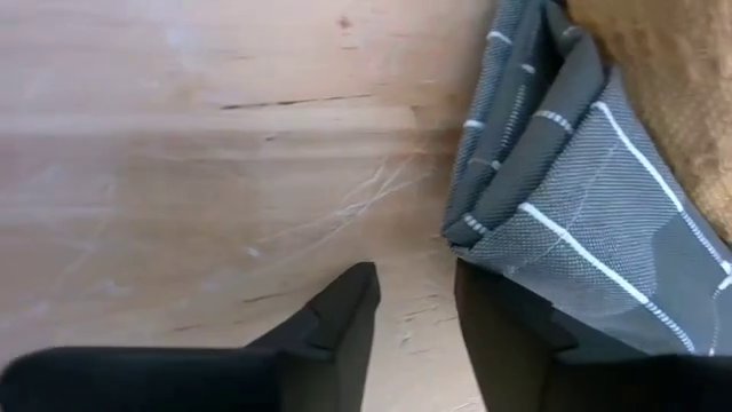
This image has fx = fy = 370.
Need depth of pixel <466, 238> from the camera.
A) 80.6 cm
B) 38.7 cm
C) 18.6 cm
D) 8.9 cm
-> D)
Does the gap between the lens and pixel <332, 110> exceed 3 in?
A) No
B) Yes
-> B)
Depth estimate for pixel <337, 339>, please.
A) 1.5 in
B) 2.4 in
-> B)
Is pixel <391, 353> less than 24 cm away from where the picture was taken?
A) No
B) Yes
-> B)
